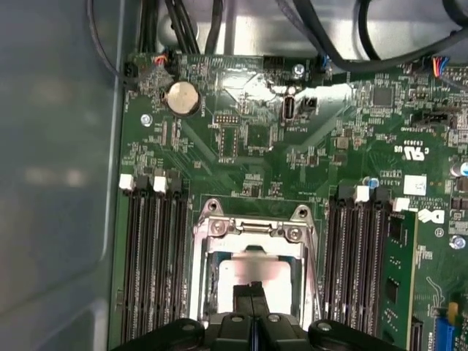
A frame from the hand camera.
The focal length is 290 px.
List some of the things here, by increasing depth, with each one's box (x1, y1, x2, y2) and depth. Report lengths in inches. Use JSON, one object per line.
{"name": "black cable", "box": [86, 0, 153, 85], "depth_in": 5.8}
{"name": "blue connector", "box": [434, 317, 456, 351], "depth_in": 6.5}
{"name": "black cable", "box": [293, 0, 468, 72], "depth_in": 6.6}
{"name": "black memory slot", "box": [355, 203, 371, 331], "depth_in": 6.8}
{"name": "black memory slot", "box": [339, 200, 355, 324], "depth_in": 6.8}
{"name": "black memory slot", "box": [322, 197, 339, 319], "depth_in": 6.9}
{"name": "black memory slot", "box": [172, 198, 186, 319], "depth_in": 7.1}
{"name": "black memory slot", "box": [121, 195, 141, 343], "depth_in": 7.1}
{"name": "green circuit board", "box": [109, 56, 468, 350], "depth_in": 7.1}
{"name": "black memory slot", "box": [139, 194, 157, 335], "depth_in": 7.1}
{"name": "black memory slot", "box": [155, 199, 172, 328], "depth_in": 7.2}
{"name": "black cable", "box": [358, 0, 380, 60], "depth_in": 7.2}
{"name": "black cable", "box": [174, 0, 200, 54], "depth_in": 7.7}
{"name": "black cable", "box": [165, 0, 190, 53], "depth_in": 7.7}
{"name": "black cable", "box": [204, 0, 223, 55], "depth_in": 7.8}
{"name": "black cable", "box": [146, 0, 158, 53], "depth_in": 7.9}

